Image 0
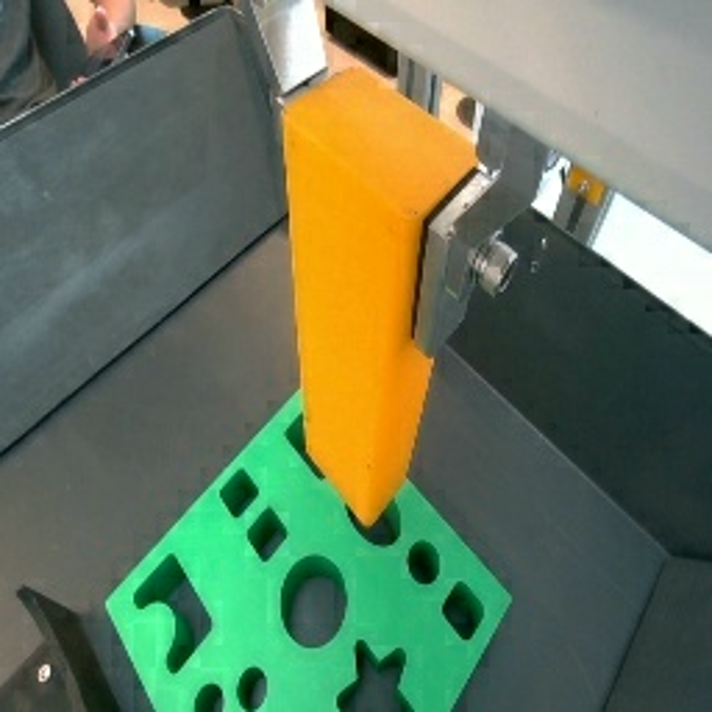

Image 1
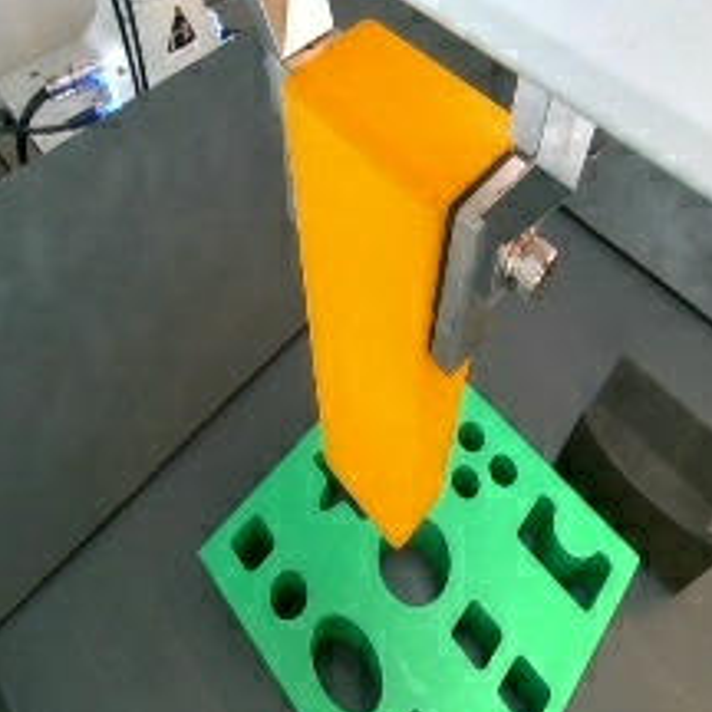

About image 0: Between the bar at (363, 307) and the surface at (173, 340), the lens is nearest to the bar at (363, 307).
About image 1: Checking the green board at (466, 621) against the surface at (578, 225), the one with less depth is the green board at (466, 621).
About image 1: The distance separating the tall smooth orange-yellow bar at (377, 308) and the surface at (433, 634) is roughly 0.252 metres.
